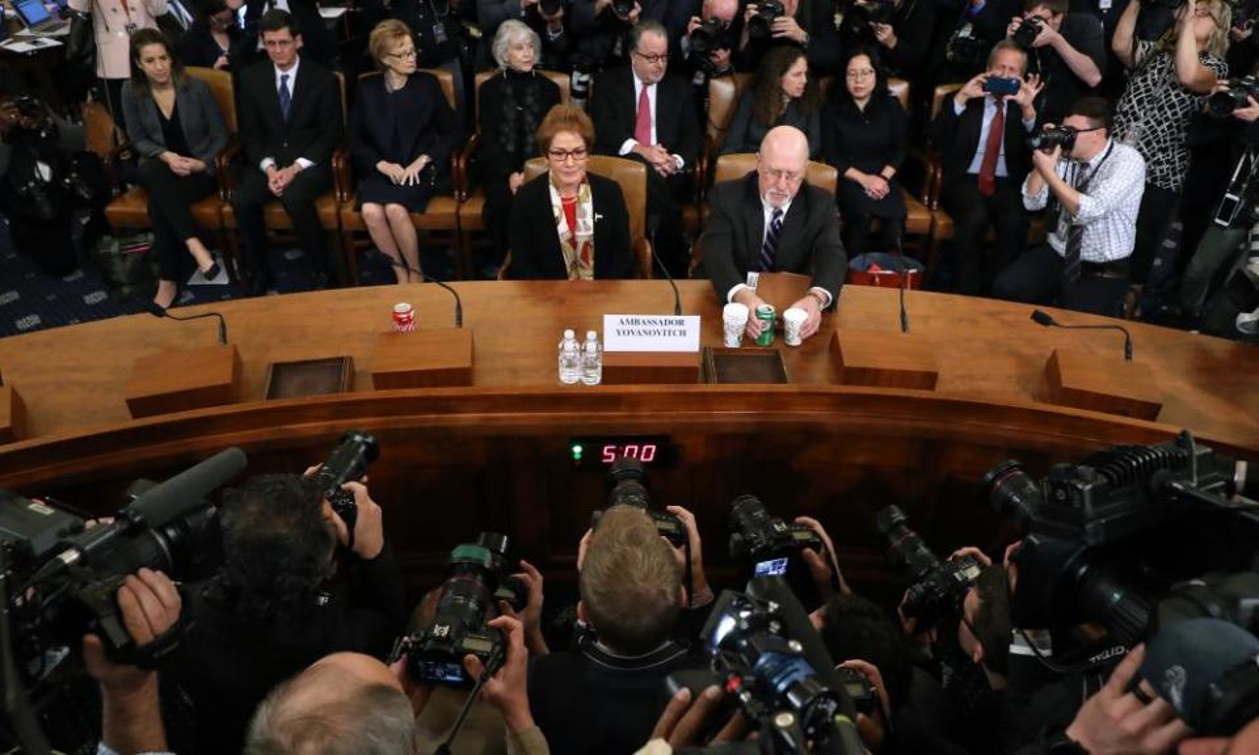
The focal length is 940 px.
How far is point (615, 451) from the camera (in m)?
2.482
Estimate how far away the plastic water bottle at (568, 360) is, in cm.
258.6
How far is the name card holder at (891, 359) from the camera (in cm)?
256.1
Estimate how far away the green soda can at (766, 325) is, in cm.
272.5
